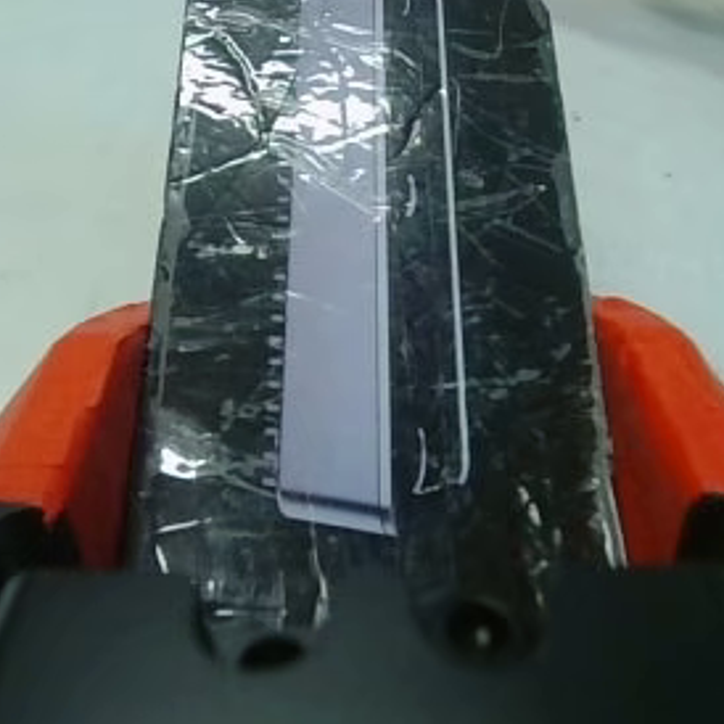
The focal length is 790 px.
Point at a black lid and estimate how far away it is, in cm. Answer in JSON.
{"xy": [373, 260], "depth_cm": 10.9}
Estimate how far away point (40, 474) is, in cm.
8.2
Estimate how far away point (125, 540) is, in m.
0.093
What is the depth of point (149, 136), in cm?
17.6
